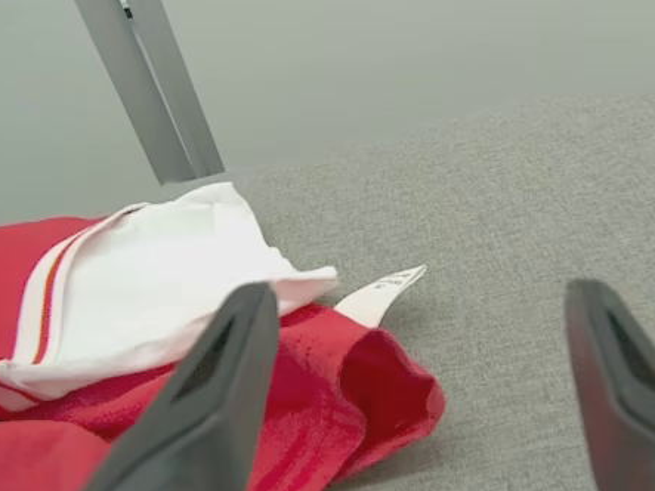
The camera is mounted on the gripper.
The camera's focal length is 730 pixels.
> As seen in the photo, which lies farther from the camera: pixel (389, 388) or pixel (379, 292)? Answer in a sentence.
Given pixel (389, 388) and pixel (379, 292), the farther one from the lens is pixel (379, 292).
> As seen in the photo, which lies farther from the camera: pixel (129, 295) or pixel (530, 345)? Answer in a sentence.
Given pixel (129, 295) and pixel (530, 345), the farther one from the lens is pixel (129, 295).
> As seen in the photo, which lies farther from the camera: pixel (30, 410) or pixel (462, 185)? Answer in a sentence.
Given pixel (30, 410) and pixel (462, 185), the farther one from the lens is pixel (462, 185).
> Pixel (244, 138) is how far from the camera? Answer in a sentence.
The distance between the camera and pixel (244, 138) comes out to 785 mm.
